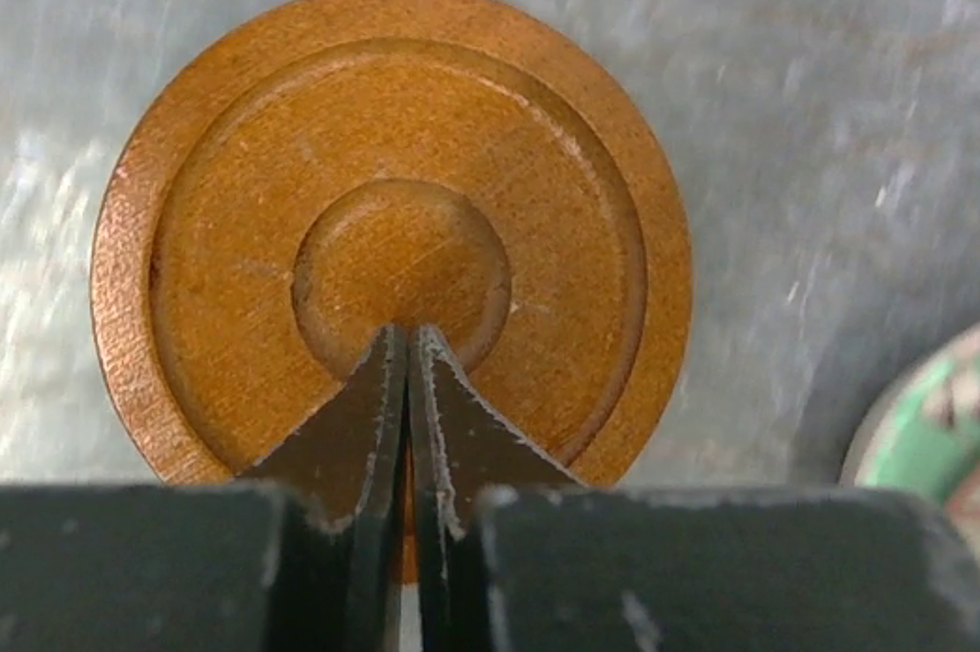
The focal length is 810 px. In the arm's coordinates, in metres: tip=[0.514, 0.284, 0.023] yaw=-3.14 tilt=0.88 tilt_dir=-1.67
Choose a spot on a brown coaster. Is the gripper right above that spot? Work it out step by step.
Brown coaster: pixel (392, 225)
Spot straight below the gripper: (404, 335)
Error right in the image ~ -0.003 m
Error up in the image ~ 0.021 m
Image right, in the arm's axes = (cos(yaw), sin(yaw)) = (cos(-3.14), sin(-3.14)) = (-1.000, -0.002)
Image up, in the arm's axes = (-sin(yaw), cos(yaw)) = (0.002, -1.000)
Move = error right * image right + error up * image up = -0.003 * (-1.000, -0.002) + 0.021 * (0.002, -1.000) = (0.003, -0.021) m
Goal = tip + move = (0.514, 0.284) + (0.003, -0.021) = (0.517, 0.263) m
Distance to move = sqrt(0.003**2 + (-0.021)**2) = 0.021 m
Lined up (within 0.02 m)? 0.021 >= 0.02, so no
